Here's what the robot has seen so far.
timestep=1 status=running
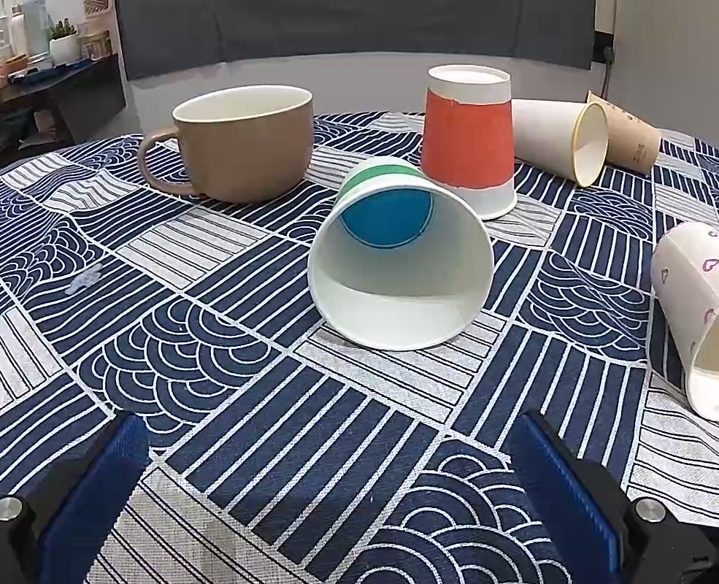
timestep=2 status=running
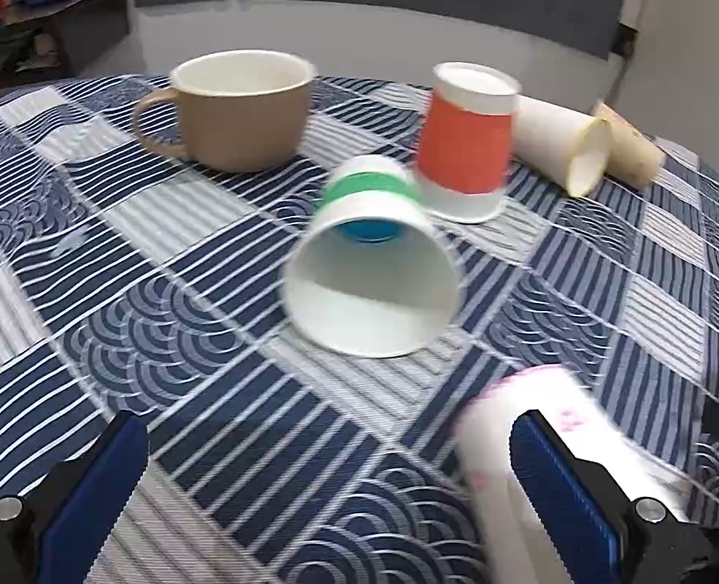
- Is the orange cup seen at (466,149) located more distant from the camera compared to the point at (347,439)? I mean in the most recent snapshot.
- Yes
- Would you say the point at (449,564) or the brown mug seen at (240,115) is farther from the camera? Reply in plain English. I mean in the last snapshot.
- Probably the brown mug seen at (240,115).
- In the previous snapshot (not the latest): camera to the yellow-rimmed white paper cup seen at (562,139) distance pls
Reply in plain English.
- Around 322 mm.
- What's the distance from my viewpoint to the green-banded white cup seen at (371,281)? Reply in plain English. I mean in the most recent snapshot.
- Roughly 241 mm from the viewpoint.
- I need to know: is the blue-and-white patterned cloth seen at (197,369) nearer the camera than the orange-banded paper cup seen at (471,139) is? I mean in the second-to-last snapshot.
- Yes
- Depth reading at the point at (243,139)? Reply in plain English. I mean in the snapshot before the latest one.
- 261 mm, roughly.
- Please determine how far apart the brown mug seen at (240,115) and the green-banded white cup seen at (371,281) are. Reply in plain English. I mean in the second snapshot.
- Roughly 130 mm.
